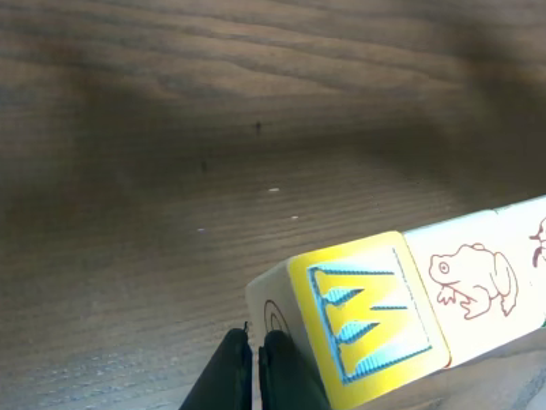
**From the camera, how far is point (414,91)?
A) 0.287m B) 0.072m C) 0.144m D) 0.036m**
A) 0.287m

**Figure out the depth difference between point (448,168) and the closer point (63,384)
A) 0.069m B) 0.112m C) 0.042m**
B) 0.112m

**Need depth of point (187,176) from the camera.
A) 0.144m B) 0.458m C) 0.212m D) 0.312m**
C) 0.212m

